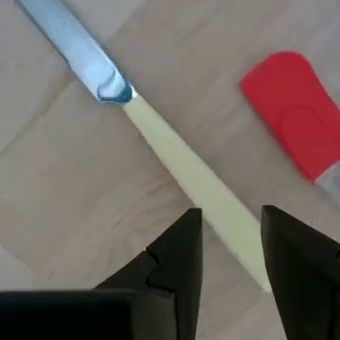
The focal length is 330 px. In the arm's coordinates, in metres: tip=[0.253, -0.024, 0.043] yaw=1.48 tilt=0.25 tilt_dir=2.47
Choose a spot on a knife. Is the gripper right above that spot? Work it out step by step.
Knife: pixel (174, 157)
Spot straight below the gripper: (205, 185)
Offset right in the image ~ -0.014 m
Offset up in the image ~ 0.015 m
Image right, in the arm's axes = (cos(yaw), sin(yaw)) = (cos(1.48), sin(1.48)) = (0.091, 0.996)
Image up, in the arm's axes = (-sin(yaw), cos(yaw)) = (-0.996, 0.091)
Move = offset right * image right + offset up * image up = -0.014 * (0.091, 0.996) + 0.015 * (-0.996, 0.091) = (-0.016, -0.013) m
Target = tip + move = (0.253, -0.024) + (-0.016, -0.013) = (0.237, -0.037) m
Length of the move = sqrt((-0.016)**2 + (-0.013)**2) = 0.021 m
Lined up (within 0.02 m)? 0.021 >= 0.02, so no
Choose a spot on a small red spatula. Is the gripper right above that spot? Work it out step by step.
Small red spatula: pixel (298, 126)
Spot straight below the gripper: (205, 185)
Offset right in the image ~ 0.043 m
Offset up in the image ~ 0.029 m
Image right, in the arm's axes = (cos(yaw), sin(yaw)) = (cos(1.48), sin(1.48)) = (0.091, 0.996)
Image up, in the arm's axes = (-sin(yaw), cos(yaw)) = (-0.996, 0.091)
Move = offset right * image right + offset up * image up = 0.043 * (0.091, 0.996) + 0.029 * (-0.996, 0.091) = (-0.025, 0.045) m
Target = tip + move = (0.253, -0.024) + (-0.025, 0.045) = (0.228, 0.021) m
Length of the move = sqrt((-0.025)**2 + 0.045**2) = 0.051 m
Lined up (within 0.02 m)? 0.051 >= 0.02, so no
